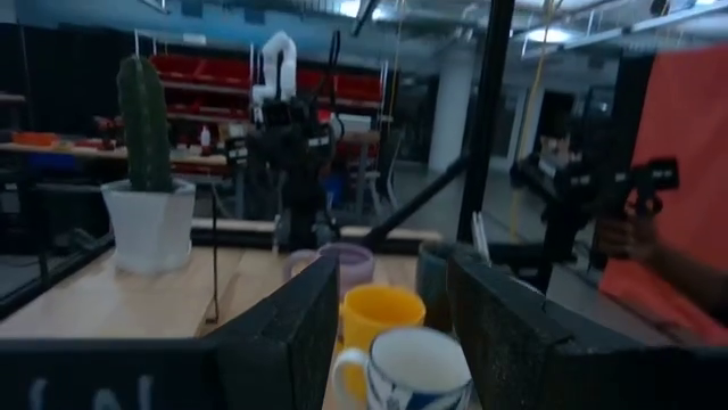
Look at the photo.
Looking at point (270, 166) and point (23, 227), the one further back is point (23, 227).
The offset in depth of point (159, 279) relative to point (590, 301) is -1.625 m.
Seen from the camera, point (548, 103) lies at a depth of 3.850 m.
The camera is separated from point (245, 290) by 0.587 m.
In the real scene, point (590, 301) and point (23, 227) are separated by 3.150 m, point to point.
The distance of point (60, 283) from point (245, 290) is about 0.265 m.
